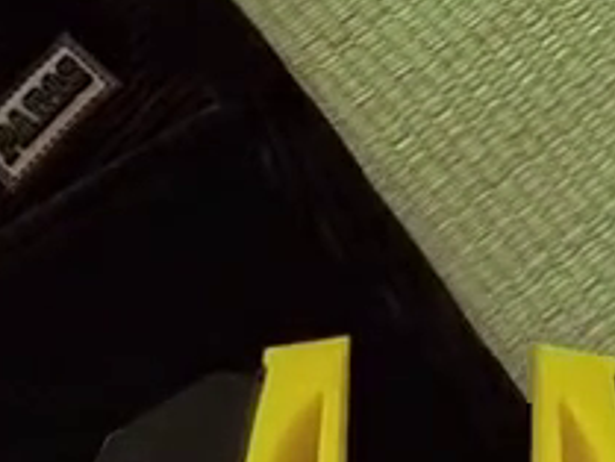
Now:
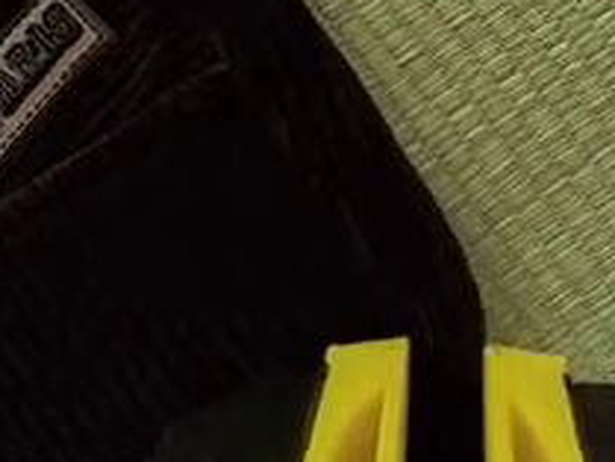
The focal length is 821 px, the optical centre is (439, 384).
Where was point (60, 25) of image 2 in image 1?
[71, 74]
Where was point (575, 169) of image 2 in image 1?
[498, 182]
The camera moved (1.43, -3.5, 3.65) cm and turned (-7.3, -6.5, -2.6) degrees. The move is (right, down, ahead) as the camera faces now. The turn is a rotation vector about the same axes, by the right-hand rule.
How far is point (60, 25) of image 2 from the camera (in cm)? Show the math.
In image 1: (71, 74)
Lens distortion: too large to triangulate
Estimated depth ≈ 17.9 cm
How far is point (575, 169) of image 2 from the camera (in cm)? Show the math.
In image 1: (498, 182)
Lens distortion: small
Corrected for the turn = (498, 182) rotated by (7.3, 6.5, 2.6) degrees = (609, 68)
Shift in y = 68 - 169 = -101 px
Pixels from centre = 68 - 384 = -316 px
Depth = (focal length × move down - pixels from centre × move ahead) / shift = (821 × (-3.5) - (-316) × 3.65) / (-101) = (-2873.5 - (-1153.4)) / (-101) = -1720.1 / (-101) = 17.0 cm
